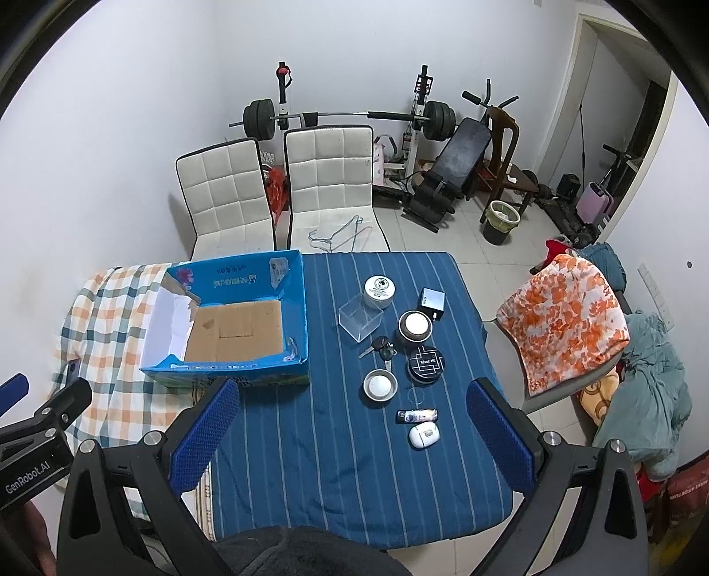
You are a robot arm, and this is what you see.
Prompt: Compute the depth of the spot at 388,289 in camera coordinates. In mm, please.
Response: 583

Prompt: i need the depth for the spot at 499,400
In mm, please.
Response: 84

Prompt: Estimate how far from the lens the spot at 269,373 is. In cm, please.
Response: 42.3

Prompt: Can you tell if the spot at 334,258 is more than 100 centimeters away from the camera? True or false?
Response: false

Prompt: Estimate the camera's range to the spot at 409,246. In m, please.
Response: 1.694

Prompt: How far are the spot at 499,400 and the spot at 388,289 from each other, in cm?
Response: 50.4

